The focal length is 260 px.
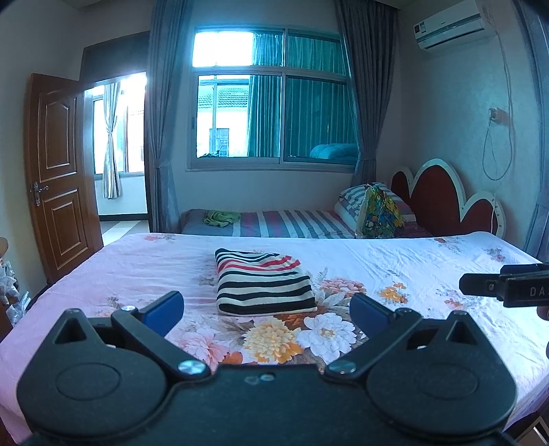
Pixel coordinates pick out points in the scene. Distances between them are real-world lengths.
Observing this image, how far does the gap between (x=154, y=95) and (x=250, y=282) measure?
2.064 m

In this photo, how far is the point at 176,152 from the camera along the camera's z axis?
6.904ft

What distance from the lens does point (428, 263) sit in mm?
722

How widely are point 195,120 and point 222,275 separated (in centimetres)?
202.6

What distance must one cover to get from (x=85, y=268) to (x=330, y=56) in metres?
2.633

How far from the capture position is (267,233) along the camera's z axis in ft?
5.952

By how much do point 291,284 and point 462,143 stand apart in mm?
1801

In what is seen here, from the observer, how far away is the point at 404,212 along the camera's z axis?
1731 millimetres

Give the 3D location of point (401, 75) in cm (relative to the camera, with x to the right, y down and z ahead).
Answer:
(138.3, -163.7, 196.5)

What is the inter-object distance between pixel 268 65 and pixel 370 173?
1.451 meters

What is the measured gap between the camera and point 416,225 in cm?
171.0

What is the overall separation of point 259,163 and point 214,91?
86.7cm

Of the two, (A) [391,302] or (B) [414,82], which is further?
(B) [414,82]

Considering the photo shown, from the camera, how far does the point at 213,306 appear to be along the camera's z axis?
1.444 feet

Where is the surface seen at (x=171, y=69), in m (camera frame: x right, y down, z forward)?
(-0.833, -1.431, 1.756)

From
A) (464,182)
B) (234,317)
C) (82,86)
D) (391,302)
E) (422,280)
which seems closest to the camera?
(234,317)

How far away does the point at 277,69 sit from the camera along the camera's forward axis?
205.5 cm

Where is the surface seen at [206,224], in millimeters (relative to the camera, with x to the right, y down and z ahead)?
(-482, -77, 1951)

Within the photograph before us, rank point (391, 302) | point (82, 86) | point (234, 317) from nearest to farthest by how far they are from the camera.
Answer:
point (234, 317)
point (391, 302)
point (82, 86)

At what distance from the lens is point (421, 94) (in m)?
1.743

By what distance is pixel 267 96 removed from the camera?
2195mm

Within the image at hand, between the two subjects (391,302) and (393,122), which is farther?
(393,122)

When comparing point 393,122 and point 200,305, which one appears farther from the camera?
point 393,122
